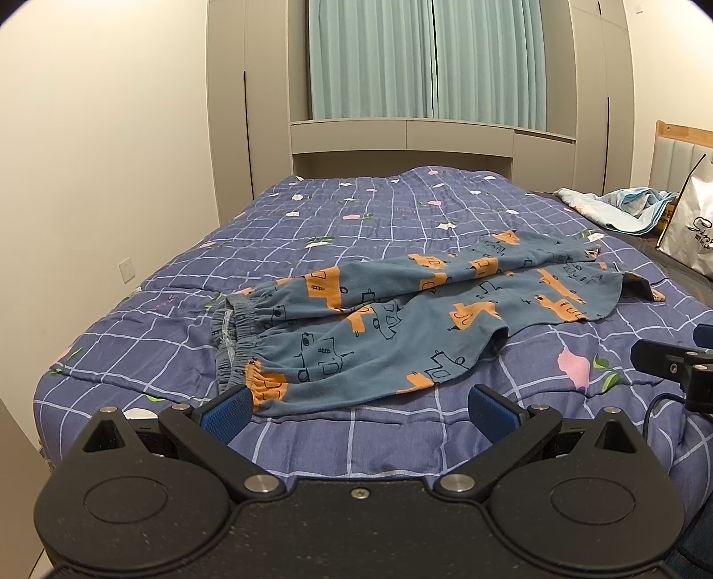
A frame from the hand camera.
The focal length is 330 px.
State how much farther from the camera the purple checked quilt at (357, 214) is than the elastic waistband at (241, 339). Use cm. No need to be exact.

Roughly 48 centimetres.

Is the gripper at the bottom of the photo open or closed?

The gripper is open, with its two blue-padded fingers spread apart.

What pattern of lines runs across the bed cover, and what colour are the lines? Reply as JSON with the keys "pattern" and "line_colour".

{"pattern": "grid", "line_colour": "white"}

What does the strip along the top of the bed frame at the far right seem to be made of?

Light-coloured wood

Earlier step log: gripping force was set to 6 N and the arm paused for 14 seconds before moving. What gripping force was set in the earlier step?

6 N

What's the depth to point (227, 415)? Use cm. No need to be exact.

Roughly 12 centimetres.

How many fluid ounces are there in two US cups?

There are 16 US fluid ounces in two US cups.

